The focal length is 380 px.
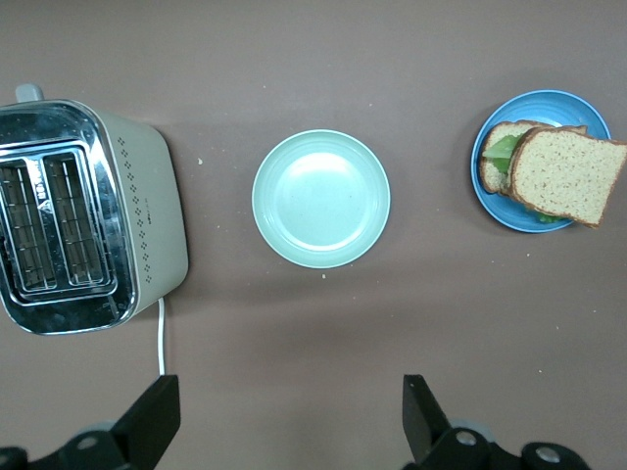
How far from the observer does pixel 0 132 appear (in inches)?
14.98

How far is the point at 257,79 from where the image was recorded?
546 millimetres

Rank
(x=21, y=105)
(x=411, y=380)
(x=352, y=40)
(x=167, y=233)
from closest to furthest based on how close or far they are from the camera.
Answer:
(x=411, y=380), (x=21, y=105), (x=167, y=233), (x=352, y=40)

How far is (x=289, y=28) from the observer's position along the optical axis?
1.756 ft

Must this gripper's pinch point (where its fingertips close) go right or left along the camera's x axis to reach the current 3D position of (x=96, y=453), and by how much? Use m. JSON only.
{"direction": "left", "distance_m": 0.047}

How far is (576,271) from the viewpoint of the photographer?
1.900 ft

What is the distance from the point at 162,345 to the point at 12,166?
1.074 ft

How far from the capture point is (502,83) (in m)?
0.543

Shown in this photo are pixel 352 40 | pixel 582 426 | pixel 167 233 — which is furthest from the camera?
pixel 582 426

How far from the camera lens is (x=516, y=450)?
621mm

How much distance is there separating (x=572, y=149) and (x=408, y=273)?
27.5cm

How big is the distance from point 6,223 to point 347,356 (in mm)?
476

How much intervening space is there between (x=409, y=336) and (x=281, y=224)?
266mm

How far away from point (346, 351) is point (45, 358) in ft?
1.608

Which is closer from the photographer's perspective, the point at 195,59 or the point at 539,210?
the point at 539,210

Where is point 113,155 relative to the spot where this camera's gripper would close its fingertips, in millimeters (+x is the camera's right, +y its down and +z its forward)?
(-205, -151, 235)

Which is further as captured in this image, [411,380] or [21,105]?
[21,105]

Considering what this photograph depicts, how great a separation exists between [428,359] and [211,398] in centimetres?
35.9

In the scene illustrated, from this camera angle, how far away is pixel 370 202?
0.556m

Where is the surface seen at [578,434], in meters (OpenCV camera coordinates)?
(0.429, 0.320, 0.617)

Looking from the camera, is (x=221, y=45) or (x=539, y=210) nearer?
(x=539, y=210)

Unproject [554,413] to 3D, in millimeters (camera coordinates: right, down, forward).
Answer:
(388, 284, 612)

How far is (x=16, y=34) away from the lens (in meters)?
0.543

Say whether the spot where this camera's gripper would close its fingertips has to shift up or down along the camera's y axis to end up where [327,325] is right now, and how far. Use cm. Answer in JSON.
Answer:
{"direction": "down", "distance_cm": 7.4}

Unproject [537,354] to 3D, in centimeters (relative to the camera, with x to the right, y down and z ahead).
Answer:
(35.1, 18.4, 59.9)

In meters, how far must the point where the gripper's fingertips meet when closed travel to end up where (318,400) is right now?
0.496

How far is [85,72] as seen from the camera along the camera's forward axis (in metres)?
0.549
